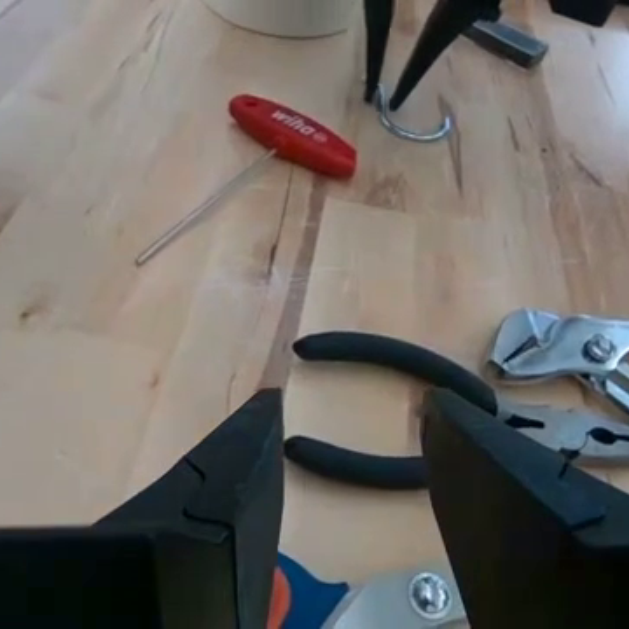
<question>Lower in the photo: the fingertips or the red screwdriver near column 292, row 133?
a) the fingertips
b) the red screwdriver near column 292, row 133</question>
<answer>a</answer>
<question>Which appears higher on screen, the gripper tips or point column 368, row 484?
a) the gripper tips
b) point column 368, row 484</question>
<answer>a</answer>
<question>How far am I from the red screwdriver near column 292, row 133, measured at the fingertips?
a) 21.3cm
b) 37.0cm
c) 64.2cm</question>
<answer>a</answer>
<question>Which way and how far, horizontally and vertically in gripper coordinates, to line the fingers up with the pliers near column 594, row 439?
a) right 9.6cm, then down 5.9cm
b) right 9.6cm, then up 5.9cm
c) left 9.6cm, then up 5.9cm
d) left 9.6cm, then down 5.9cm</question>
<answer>a</answer>
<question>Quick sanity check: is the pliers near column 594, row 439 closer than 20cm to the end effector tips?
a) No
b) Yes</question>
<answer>b</answer>
